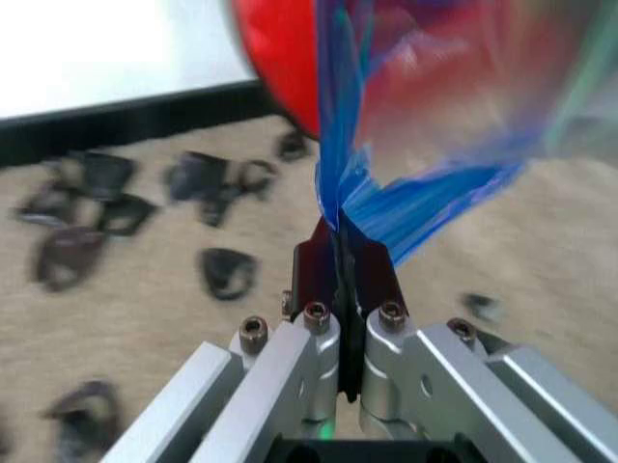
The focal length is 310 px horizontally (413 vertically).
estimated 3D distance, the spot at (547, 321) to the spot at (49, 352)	539 mm
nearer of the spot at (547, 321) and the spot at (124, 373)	the spot at (124, 373)
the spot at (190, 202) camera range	388 mm
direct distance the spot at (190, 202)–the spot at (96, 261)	111 mm
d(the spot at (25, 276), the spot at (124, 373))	134 mm
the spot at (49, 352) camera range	281 mm
